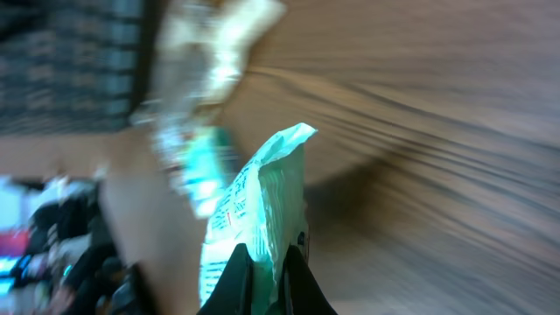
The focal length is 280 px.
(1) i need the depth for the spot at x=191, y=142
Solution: about 27.5 centimeters
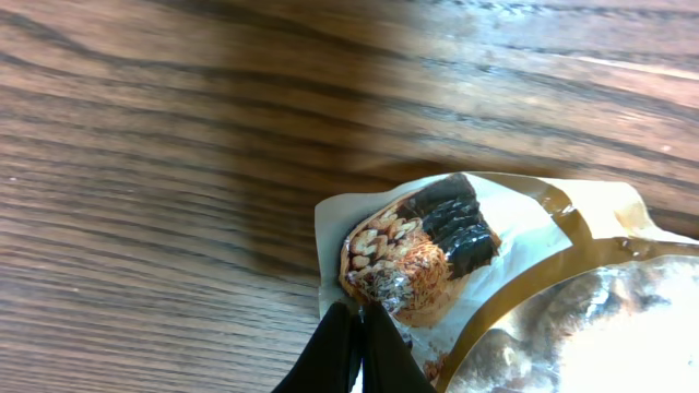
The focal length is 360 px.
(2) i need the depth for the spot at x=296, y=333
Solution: about 10.0 centimeters
